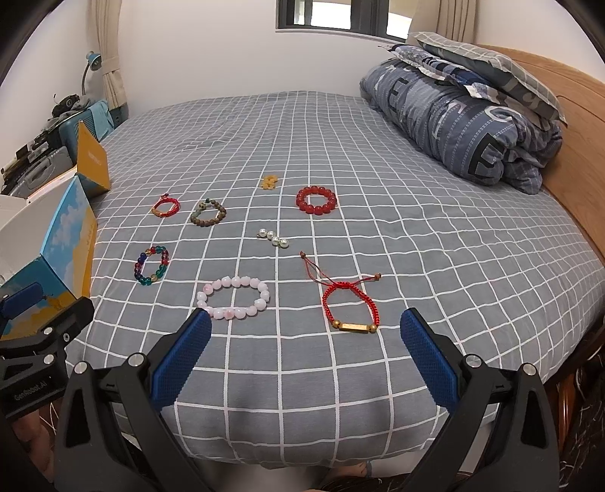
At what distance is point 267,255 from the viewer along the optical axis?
296mm

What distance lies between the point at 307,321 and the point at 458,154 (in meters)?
0.576

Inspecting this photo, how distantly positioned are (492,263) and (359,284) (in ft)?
0.773

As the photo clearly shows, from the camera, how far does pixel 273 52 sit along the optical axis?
88.2 centimetres

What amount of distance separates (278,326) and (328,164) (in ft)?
1.342

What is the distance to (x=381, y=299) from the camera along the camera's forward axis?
0.828ft

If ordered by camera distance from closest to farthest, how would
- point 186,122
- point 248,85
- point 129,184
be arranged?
point 129,184 < point 186,122 < point 248,85

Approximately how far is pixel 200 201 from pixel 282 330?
289 mm

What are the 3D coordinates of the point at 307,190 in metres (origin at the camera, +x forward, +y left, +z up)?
(0.409, 0.003, 0.101)

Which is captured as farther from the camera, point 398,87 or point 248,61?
point 248,61

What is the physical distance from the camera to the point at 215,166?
0.509 metres

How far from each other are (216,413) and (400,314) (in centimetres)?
21.1

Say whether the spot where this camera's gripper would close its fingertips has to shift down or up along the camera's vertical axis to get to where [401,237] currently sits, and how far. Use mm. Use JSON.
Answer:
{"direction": "up", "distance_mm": 51}

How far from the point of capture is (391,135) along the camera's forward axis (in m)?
0.774

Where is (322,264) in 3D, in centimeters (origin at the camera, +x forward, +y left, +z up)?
(28.8, -1.7, -2.2)

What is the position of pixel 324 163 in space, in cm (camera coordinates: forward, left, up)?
(52.4, -3.7, 19.5)

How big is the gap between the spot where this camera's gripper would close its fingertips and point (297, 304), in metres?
0.119

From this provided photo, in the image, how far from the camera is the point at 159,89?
0.910 metres

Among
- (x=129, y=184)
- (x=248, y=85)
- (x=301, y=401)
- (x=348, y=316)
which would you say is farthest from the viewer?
(x=248, y=85)

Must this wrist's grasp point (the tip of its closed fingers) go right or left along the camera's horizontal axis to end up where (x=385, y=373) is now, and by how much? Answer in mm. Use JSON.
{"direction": "right", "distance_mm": 70}

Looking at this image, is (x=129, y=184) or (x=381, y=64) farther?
(x=381, y=64)

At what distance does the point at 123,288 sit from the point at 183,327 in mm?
250

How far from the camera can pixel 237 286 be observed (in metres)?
0.257

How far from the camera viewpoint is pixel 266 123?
795 millimetres

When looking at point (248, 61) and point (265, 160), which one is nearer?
point (265, 160)

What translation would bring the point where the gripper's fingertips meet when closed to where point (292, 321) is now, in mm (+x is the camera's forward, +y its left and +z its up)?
(99, 18, -40)

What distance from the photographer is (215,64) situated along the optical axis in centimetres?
88.6
